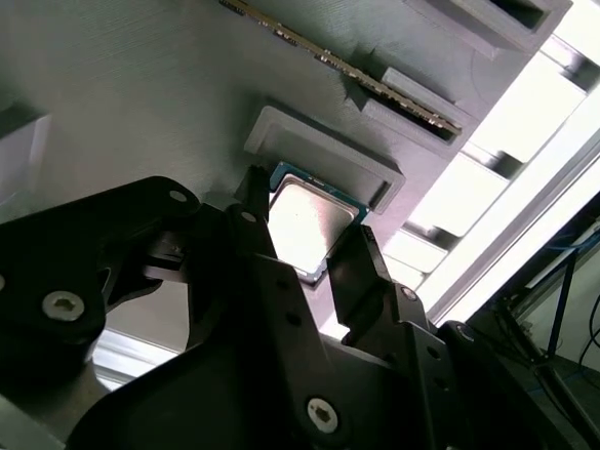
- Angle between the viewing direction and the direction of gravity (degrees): 31
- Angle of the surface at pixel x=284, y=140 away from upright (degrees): 85
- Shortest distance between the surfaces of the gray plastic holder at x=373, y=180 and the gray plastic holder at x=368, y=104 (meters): 0.012
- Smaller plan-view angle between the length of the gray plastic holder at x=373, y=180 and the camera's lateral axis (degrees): 28
